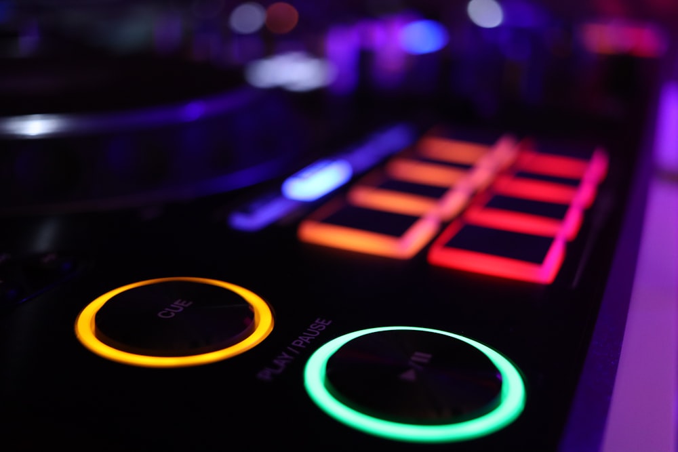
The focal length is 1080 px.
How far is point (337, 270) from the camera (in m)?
0.199
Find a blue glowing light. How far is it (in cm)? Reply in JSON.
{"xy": [317, 179], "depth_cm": 24.4}
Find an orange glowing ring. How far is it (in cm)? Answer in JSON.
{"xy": [173, 361], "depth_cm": 16.2}
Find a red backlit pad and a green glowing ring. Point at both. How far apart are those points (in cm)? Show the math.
Red backlit pad: pixel (497, 252), depth ≈ 20.1 cm
Green glowing ring: pixel (415, 430), depth ≈ 15.0 cm
Difference across the image ≈ 3.0 cm
Depth difference = 20.1 - 15.0 = 5.1 cm
Straight-line distance = sqrt(difference across the image^2 + depth difference^2) = sqrt(3.0^2 + 5.1^2) = 5.9 cm
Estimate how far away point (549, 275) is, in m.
0.196
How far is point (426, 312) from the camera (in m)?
0.182
